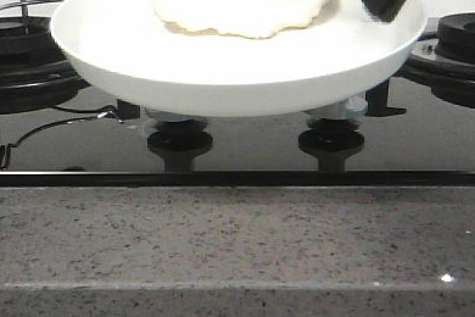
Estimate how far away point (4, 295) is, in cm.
23.4
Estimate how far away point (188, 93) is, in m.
0.23
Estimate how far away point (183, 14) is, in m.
0.31
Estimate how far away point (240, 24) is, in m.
0.31
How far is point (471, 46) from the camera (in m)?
0.48
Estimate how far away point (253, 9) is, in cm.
31.7
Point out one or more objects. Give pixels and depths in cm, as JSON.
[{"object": "white round plate", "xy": [105, 23], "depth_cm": 33.9}, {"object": "black glass gas cooktop", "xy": [430, 146], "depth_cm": 48.6}]
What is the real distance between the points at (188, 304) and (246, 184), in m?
0.09
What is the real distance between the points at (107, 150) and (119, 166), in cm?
2.9
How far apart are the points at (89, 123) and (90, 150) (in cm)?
3.9
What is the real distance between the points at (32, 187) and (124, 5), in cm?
12.2
